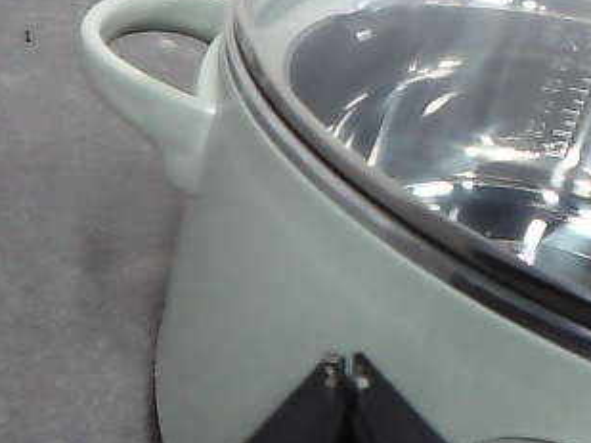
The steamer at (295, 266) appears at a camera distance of 17 centimeters.
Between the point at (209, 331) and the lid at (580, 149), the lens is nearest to the point at (209, 331).
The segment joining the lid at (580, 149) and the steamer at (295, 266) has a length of 18 centimeters.
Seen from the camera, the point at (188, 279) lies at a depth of 22 centimeters.
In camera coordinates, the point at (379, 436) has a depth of 10 centimeters.
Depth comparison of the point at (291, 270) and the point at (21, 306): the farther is the point at (21, 306).
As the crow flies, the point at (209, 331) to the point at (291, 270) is 4 centimeters.
